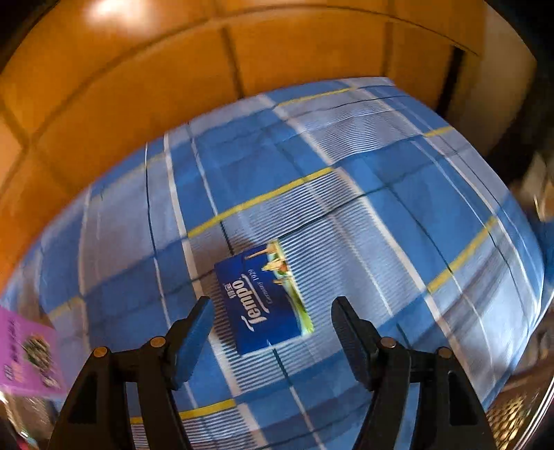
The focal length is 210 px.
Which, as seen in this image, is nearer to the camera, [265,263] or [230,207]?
[265,263]

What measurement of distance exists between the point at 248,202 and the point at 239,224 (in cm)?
2.5

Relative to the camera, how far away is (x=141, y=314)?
16.9 cm

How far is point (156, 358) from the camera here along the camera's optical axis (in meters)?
0.062

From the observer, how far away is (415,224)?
0.173 metres

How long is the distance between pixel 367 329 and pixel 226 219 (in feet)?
0.524

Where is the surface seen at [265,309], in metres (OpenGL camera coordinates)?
(-0.004, -0.044, -0.132)

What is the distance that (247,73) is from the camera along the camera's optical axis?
28.5 centimetres

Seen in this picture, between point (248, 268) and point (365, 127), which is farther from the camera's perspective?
point (365, 127)

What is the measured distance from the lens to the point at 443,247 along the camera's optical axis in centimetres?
15.8

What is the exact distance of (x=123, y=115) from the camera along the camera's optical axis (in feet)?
0.784

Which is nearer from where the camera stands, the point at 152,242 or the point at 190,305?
the point at 190,305

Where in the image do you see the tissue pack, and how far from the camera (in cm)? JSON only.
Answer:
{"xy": [263, 298], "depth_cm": 13.6}

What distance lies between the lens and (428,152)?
21.1 centimetres

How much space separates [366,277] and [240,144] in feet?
0.690

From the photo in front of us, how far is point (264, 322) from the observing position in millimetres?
129

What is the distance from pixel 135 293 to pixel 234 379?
0.129 metres

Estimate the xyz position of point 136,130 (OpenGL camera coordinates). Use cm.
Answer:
(-23.4, 19.2, -27.7)
